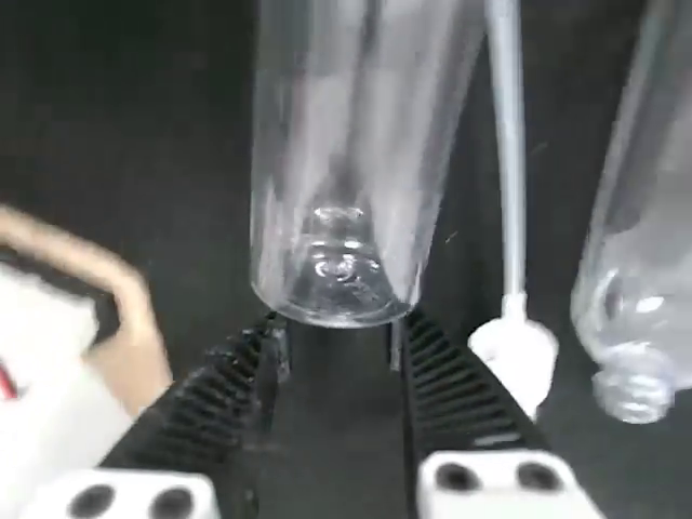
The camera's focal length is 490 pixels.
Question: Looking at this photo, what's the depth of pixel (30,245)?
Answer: About 13.7 centimetres.

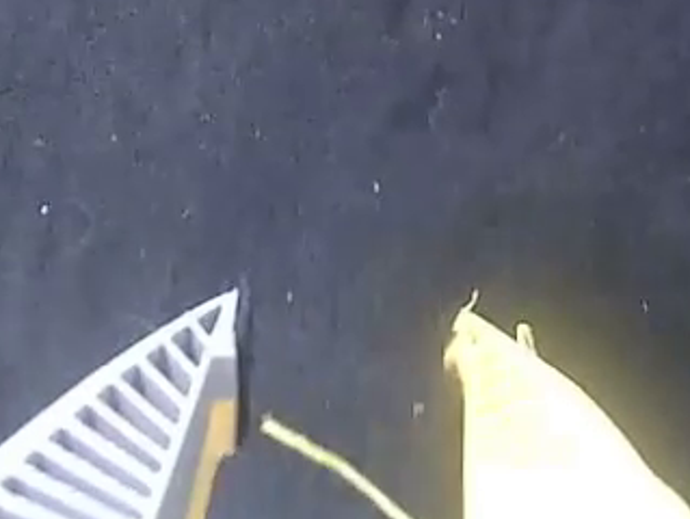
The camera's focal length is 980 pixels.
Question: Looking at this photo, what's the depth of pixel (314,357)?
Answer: About 17.4 centimetres.

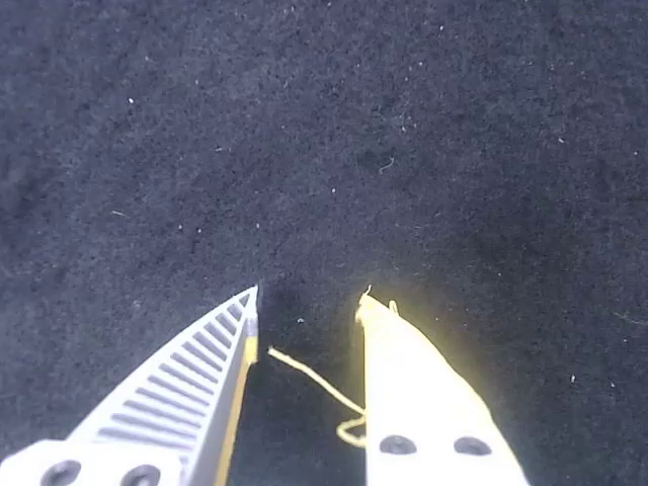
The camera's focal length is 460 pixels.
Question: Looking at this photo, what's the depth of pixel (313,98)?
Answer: About 13.9 centimetres.

